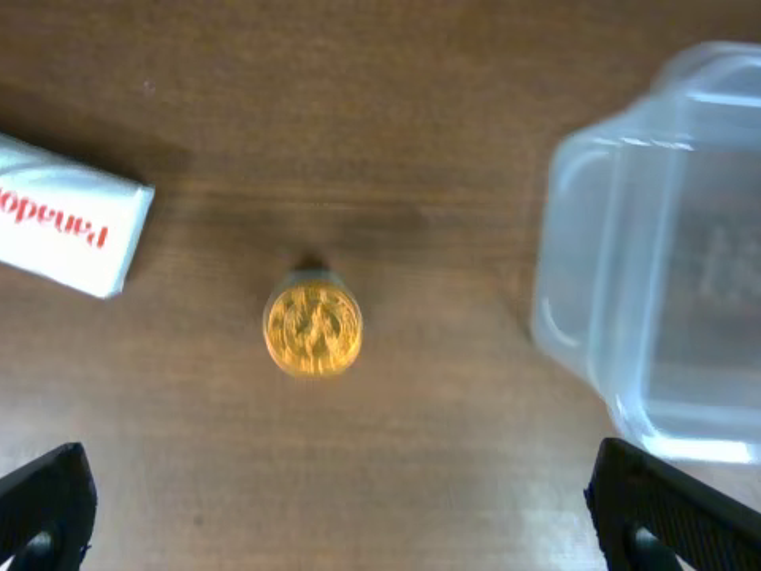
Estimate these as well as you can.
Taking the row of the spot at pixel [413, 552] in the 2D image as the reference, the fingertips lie above it.
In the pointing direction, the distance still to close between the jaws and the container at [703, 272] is 7 in.
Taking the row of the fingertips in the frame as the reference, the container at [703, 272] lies above it.
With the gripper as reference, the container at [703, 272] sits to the right.
